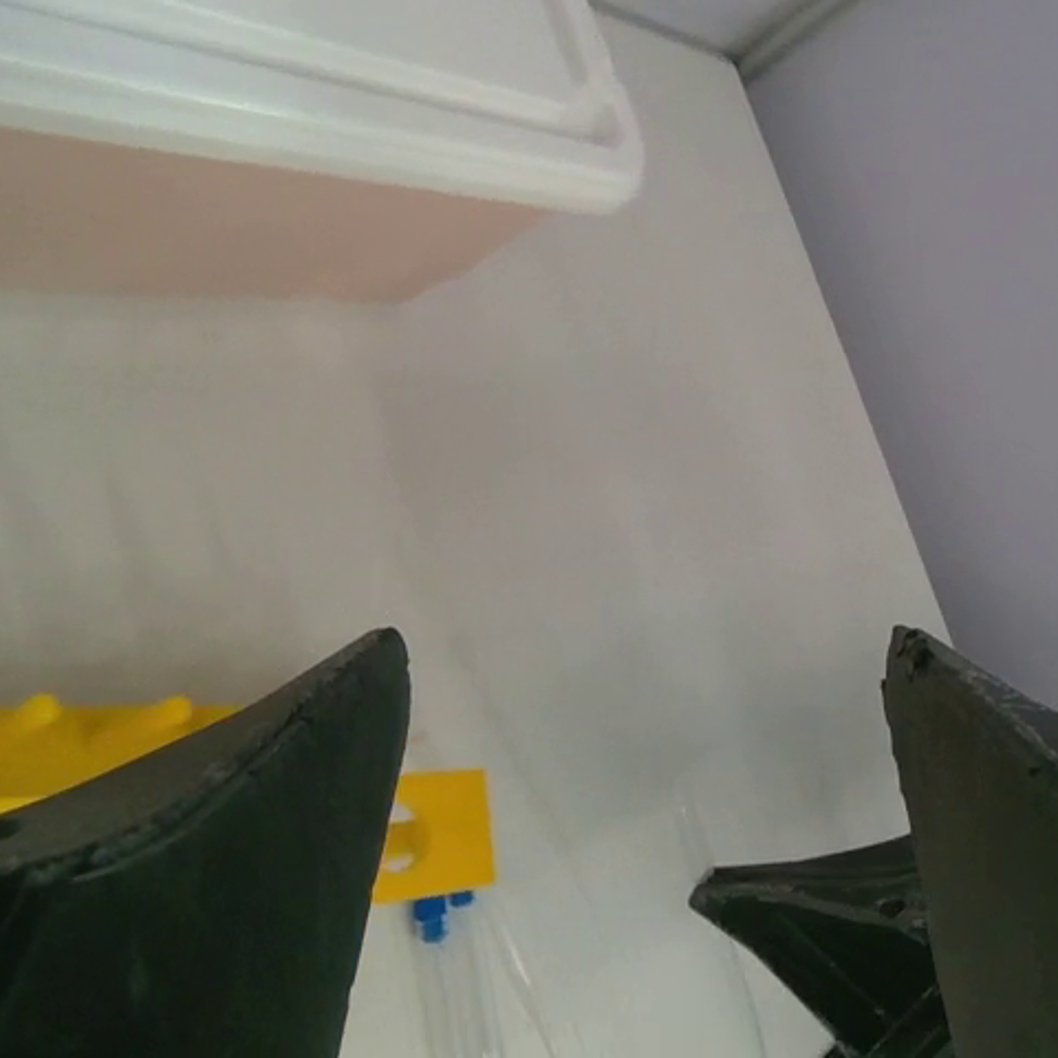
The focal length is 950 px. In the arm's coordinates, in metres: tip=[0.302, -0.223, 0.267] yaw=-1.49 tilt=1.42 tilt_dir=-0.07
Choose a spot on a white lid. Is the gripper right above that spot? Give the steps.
White lid: pixel (452, 98)
Going straight down, the gripper lands at: (104, 841)
Offset right in the picture ~ 0.009 m
Offset up in the picture ~ 0.229 m
Picture right, in the arm's axes = (cos(yaw), sin(yaw)) = (cos(-1.49), sin(-1.49)) = (0.081, -0.997)
Picture up, in the arm's axes = (-sin(yaw), cos(yaw)) = (0.997, 0.081)
Move = offset right * picture right + offset up * picture up = 0.009 * (0.081, -0.997) + 0.229 * (0.997, 0.081) = (0.229, 0.010) m
Target = tip + move = (0.302, -0.223) + (0.229, 0.010) = (0.531, -0.213) m
Distance to move = sqrt(0.229**2 + 0.010**2) = 0.229 m
Lined up (within 0.02 m)? 0.229 >= 0.02, so no
